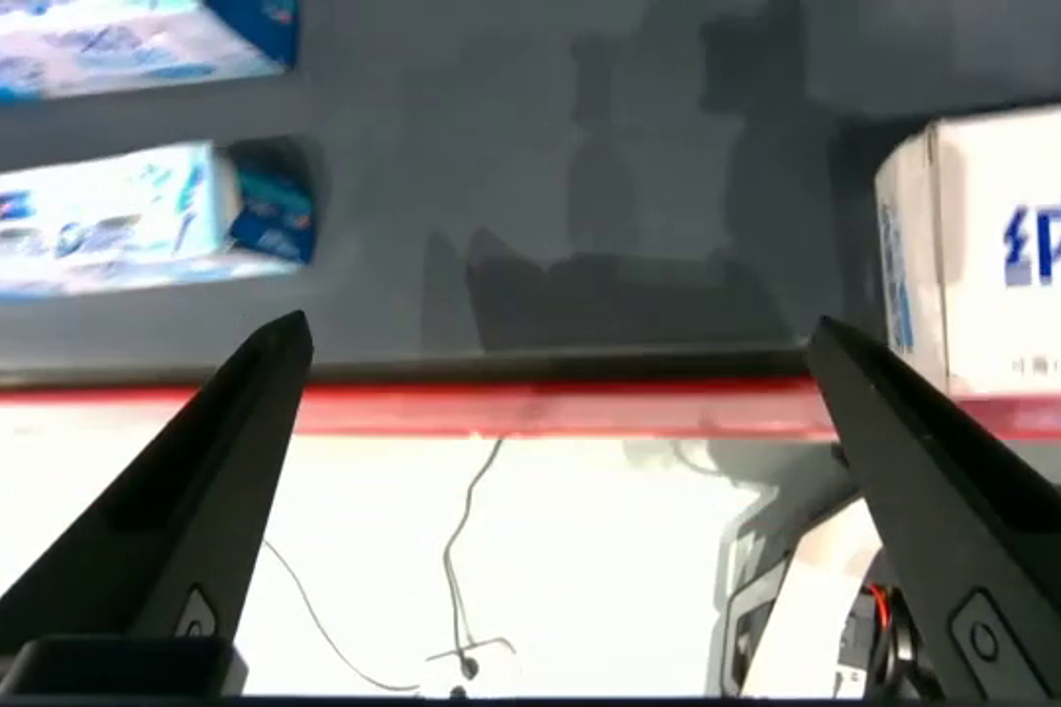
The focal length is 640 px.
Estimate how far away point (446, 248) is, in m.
0.194
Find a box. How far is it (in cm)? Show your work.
Location: (1012, 187)
Opposite edges: (1010, 113), (1017, 394)
Size in the image = √((1017 − 1010)² + (394 − 113)²) = 281 px
Physical size ≈ 5.6 cm
Distance from the camera = focal length × physical size / size in the image = 640 × 5.6 / 281 = 12.8 cm
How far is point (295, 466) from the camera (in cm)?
115.2
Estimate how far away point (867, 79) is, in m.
0.159
